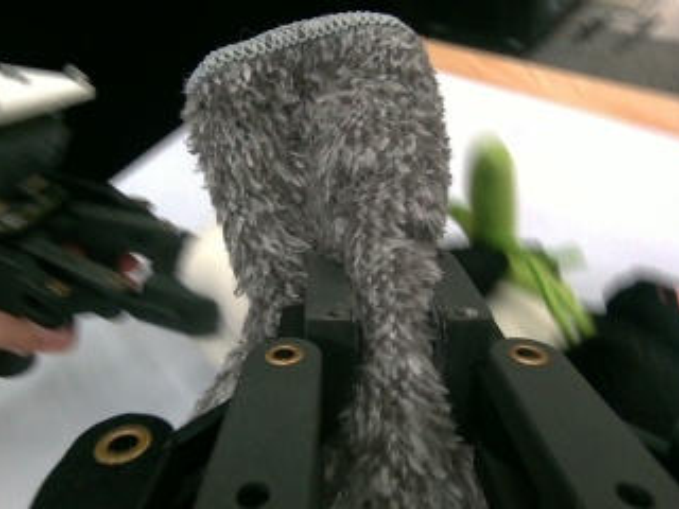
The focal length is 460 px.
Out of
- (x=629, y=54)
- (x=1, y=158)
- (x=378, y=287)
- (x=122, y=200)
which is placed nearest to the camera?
(x=378, y=287)

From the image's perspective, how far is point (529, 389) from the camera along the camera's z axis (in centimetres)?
6.3

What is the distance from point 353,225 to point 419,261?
0.049ft

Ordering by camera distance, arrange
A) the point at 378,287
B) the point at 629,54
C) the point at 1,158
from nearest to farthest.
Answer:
1. the point at 378,287
2. the point at 1,158
3. the point at 629,54

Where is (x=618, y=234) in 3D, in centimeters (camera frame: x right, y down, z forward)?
(17.9, -1.3, 29.3)

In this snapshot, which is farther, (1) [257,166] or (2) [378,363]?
(1) [257,166]

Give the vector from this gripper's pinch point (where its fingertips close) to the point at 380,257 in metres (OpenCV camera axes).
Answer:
(-0.001, -0.006, -0.026)

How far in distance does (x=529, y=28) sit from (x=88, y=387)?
1.58 meters

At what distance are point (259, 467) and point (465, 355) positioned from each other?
0.04m

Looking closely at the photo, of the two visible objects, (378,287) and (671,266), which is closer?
(378,287)

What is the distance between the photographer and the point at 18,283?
7.13 inches

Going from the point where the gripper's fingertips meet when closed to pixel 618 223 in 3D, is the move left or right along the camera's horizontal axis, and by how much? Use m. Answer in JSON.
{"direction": "right", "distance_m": 0.172}

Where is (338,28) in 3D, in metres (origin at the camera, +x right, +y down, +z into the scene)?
(0.000, -0.049, 0.099)

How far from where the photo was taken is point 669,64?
130.9 cm

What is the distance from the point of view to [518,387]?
64 mm

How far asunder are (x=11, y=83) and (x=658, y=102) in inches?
17.72

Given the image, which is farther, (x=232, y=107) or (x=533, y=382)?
(x=232, y=107)

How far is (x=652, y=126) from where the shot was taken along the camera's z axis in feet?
1.19

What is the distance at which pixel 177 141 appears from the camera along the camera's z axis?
0.50m

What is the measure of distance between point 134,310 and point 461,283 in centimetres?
16.0

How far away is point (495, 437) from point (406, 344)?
0.064 ft

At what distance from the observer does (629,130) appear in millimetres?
345

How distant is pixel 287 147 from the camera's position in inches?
4.09

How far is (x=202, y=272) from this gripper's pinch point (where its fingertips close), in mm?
143

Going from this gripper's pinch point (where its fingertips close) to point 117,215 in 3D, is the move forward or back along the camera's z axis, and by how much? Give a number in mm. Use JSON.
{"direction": "forward", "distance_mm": 127}

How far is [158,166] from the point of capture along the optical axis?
0.48 metres

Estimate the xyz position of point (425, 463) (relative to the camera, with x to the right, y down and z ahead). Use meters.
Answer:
(0.013, 0.032, 0.071)
